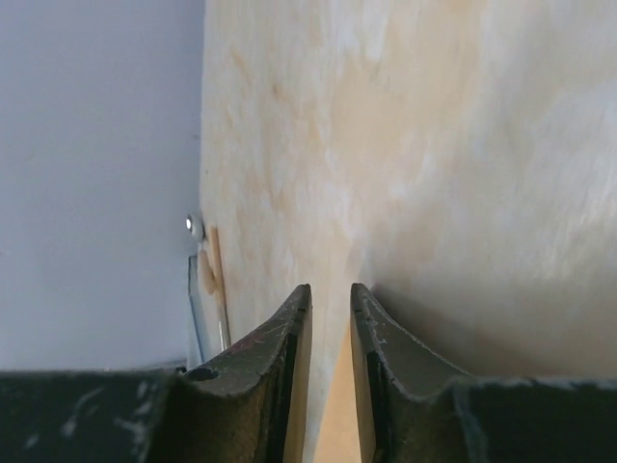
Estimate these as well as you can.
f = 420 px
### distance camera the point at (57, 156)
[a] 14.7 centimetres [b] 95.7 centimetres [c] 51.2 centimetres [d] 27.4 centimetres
c

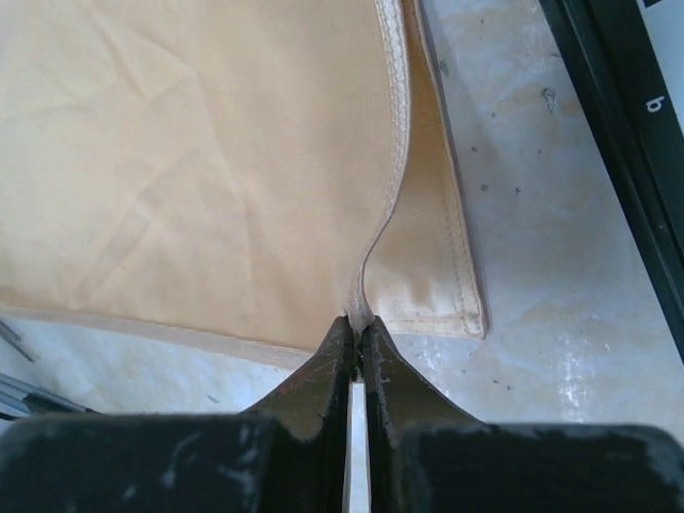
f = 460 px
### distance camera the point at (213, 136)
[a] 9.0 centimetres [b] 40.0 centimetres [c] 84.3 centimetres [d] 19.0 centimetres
d

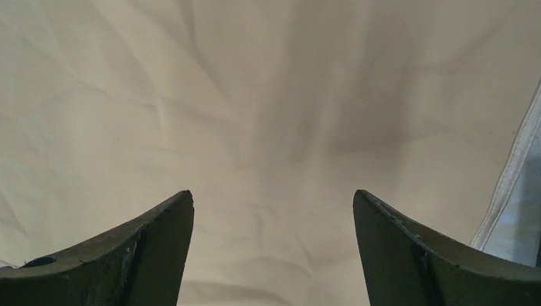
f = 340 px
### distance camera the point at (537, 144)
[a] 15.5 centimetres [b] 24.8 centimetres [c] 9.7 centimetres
a

